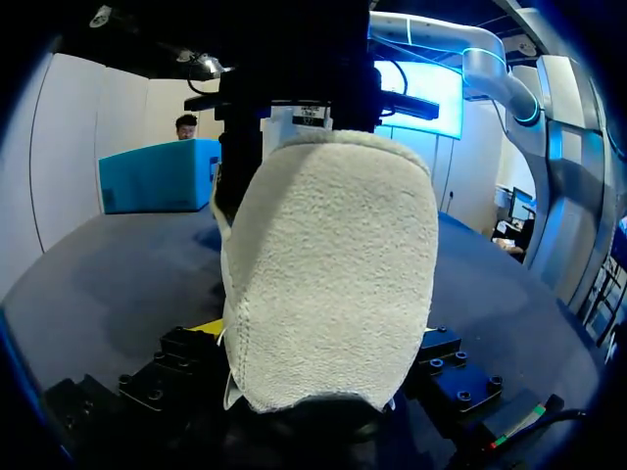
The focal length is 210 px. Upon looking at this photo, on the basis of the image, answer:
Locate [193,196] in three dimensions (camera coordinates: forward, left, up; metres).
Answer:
(0.344, 0.226, 0.083)

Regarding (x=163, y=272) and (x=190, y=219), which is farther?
(x=190, y=219)

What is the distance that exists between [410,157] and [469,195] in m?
2.877

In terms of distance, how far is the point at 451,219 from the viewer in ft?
1.549

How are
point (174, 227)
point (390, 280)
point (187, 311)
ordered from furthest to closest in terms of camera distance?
point (174, 227)
point (187, 311)
point (390, 280)

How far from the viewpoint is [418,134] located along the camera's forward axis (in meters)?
1.770

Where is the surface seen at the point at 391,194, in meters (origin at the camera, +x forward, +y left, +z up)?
(0.051, -0.021, 0.012)

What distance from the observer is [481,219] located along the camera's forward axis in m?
2.143

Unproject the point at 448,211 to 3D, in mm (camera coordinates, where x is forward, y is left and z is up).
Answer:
(2174, -1705, 349)

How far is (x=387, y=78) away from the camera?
50.58 inches

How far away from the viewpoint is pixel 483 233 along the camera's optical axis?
2.192 m

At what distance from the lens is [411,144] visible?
184.9 centimetres

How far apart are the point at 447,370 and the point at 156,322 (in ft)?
0.603

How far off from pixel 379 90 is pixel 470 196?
2.867 metres

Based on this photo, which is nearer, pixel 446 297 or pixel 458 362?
pixel 458 362

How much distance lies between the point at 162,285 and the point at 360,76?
22.2cm

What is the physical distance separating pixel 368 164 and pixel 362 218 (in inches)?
0.58

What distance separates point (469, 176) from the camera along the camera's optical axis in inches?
77.21

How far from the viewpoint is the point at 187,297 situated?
0.154 m

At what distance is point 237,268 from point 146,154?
16.59 inches

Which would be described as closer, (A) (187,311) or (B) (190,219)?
(A) (187,311)

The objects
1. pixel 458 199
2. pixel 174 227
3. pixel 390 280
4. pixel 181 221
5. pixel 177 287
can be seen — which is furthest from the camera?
pixel 458 199

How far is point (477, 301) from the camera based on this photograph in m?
0.171
